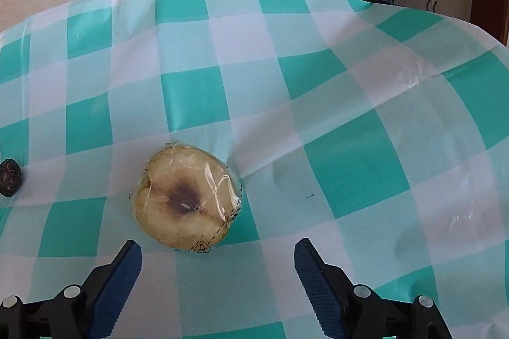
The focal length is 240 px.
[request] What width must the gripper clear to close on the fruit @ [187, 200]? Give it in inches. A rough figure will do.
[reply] About 2 in.
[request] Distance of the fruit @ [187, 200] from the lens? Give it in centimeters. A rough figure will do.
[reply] About 13 cm.
